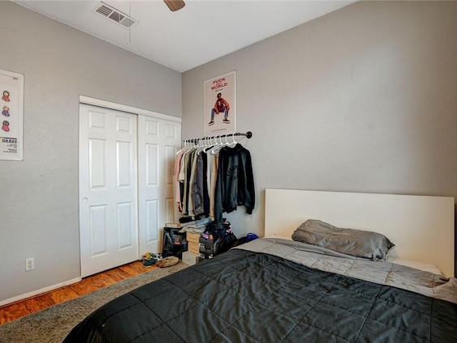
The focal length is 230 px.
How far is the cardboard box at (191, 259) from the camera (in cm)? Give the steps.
Endpoints: (181, 258), (199, 258)
Actual span ≈ 22.6 cm
Span in the image = 199 - 181 = 18 px
Distance = focal length · actual span / span in the image = 230 · 22.6 / 18 = 288.8 cm
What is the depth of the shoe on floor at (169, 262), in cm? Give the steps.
Endpoints: (156, 264), (179, 259)
Actual span ≈ 29.8 cm
Span in the image = √((179 - 156)² + (264 - 259)²) = 24 px
Distance = focal length · actual span / span in the image = 230 · 29.8 / 24 = 285.6 cm
